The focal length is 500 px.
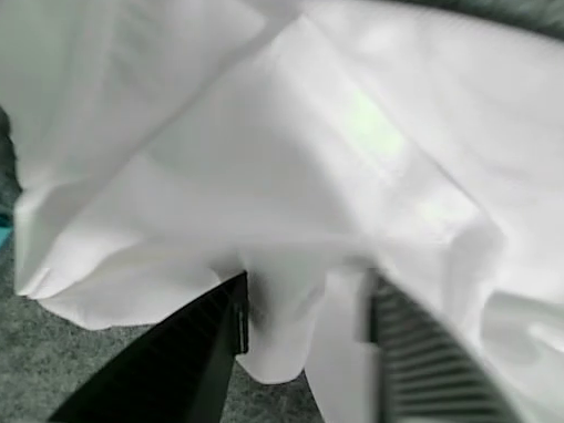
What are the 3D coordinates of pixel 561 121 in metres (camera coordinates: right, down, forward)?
(0.076, -0.025, 0.141)

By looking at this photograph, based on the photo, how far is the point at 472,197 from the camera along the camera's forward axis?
145 millimetres

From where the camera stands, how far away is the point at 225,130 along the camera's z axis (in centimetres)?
13.6

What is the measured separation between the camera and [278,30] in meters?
0.131

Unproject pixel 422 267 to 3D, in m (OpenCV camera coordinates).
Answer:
(0.041, 0.016, 0.149)

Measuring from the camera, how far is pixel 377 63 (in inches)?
5.28

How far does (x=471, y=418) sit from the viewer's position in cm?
8.6

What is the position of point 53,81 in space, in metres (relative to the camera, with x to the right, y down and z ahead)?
(-0.064, -0.037, 0.140)

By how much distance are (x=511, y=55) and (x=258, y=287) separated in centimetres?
9.4

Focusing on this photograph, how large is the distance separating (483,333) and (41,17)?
0.535 ft

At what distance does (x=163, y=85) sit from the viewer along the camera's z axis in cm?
13.8

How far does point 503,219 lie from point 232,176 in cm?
7.8

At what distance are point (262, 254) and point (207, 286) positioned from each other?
2.0 cm

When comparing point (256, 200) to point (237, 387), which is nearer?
point (256, 200)

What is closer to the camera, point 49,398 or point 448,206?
point 448,206

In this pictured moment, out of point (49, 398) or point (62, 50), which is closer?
point (62, 50)

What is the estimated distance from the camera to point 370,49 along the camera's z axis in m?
0.133

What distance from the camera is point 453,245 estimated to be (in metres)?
0.147

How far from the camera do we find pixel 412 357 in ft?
0.333

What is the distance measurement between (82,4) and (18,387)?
0.139 metres

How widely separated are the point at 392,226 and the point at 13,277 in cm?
12.6
